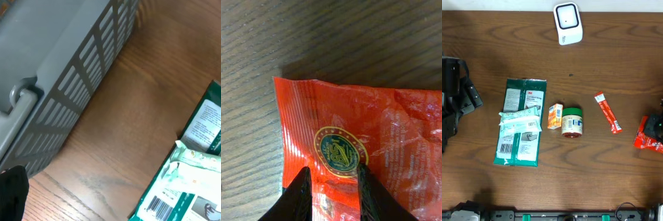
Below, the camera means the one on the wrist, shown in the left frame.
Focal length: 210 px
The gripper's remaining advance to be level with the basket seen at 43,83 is 5.7 centimeters.
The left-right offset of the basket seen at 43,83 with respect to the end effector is 5.1 centimeters left.
